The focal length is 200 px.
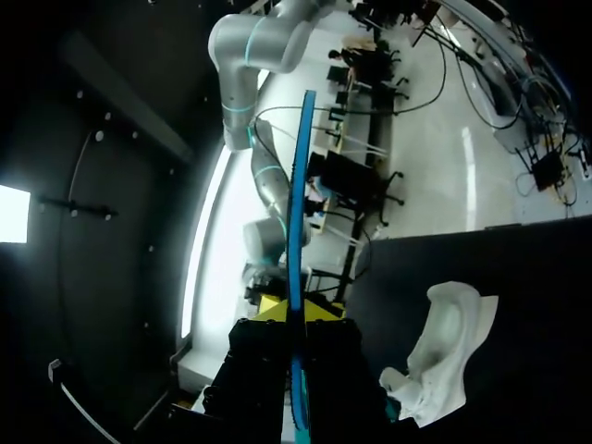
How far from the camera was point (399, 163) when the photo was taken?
2137 millimetres

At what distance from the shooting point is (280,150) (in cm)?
322.7

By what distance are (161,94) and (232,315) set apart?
366.6 cm

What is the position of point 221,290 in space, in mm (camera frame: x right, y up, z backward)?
(-1277, -1089, -3037)

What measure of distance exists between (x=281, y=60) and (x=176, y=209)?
335.4cm

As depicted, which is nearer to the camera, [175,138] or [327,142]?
[175,138]

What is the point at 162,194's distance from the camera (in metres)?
2.564

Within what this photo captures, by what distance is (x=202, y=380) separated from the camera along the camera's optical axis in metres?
2.326

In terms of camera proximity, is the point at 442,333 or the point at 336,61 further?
the point at 336,61

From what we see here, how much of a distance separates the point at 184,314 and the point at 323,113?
427.9cm

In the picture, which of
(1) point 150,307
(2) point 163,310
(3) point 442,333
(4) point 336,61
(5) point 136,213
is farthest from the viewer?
(4) point 336,61

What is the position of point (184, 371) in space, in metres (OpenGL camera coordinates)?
(-2.008, -2.591, -2.348)

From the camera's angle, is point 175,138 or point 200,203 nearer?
point 175,138

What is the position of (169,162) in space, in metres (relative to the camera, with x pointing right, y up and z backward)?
(-2.015, 1.030, -2.510)

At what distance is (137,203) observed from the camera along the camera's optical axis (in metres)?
2.035

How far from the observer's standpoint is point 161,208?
2.629 meters

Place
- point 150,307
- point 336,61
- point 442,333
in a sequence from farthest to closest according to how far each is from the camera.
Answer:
point 336,61 → point 150,307 → point 442,333

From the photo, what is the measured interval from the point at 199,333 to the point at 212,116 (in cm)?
421.1

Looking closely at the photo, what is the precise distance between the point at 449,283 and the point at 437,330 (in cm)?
8.5

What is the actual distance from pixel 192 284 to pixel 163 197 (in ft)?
4.867

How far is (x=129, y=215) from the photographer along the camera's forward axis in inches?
76.11

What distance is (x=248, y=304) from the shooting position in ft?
9.495

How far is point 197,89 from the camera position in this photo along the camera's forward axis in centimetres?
241.2
